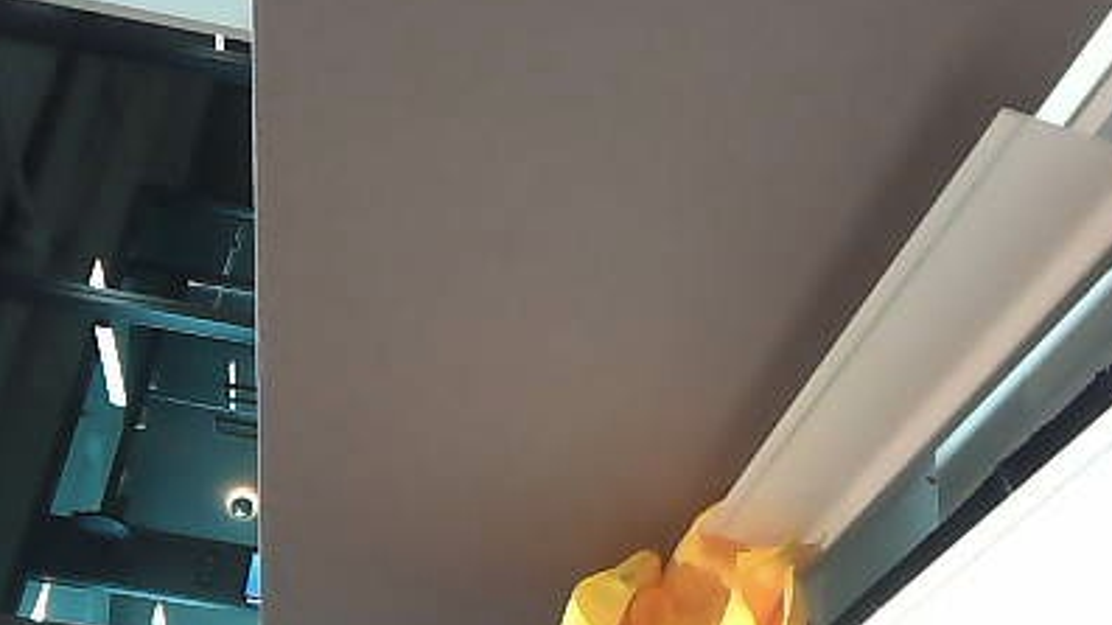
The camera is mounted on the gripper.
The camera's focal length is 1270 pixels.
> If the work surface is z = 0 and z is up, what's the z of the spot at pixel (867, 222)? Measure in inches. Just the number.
2.2
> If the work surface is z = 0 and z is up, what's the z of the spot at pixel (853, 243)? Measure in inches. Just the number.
2.2
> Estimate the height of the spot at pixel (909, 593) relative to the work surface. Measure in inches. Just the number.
0.0
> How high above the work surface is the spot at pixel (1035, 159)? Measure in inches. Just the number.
1.3
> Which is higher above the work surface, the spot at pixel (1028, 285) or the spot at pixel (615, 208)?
spot at pixel (615, 208)
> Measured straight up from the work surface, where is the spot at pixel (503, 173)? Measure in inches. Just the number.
8.8
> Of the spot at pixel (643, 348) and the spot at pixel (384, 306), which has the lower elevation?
spot at pixel (643, 348)
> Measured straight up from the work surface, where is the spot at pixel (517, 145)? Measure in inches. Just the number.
8.7
